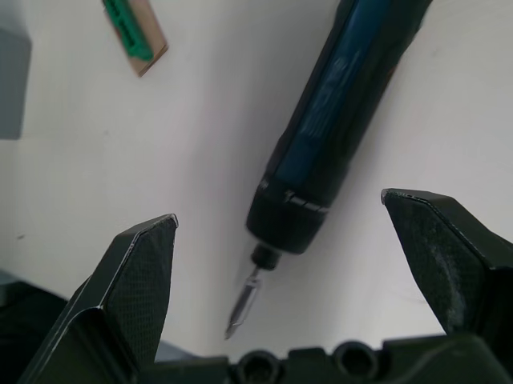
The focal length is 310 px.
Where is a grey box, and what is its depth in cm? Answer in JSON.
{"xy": [14, 46], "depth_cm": 20.8}
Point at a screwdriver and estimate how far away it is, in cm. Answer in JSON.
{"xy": [373, 31], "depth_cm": 13.2}
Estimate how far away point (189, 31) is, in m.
0.188
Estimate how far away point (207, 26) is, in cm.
18.6
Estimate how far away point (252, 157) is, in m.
0.186
